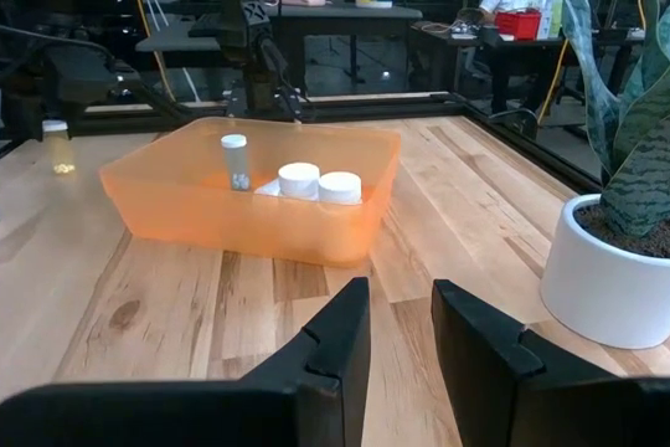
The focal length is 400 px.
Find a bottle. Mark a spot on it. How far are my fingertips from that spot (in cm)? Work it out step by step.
Where the fingertips would meet: at (407, 294), depth ≈ 10.9 cm
Bottle: at (56, 128), depth ≈ 47.5 cm
Ahead = object depth − fingertip depth = 47.5 − 10.9 = 36.6 cm
Right of the fingertips ≈ -38.2 cm
Down from the fingertips ≈ -13.4 cm
Total distance = √(ahead² + right² + down²) = √(36.6² + (-38.2)² + (-13.4)²) = 54.6 cm
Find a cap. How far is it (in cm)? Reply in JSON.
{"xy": [232, 142], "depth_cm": 44.4}
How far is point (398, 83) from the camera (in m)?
3.44
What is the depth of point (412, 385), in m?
0.25
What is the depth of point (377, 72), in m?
3.68
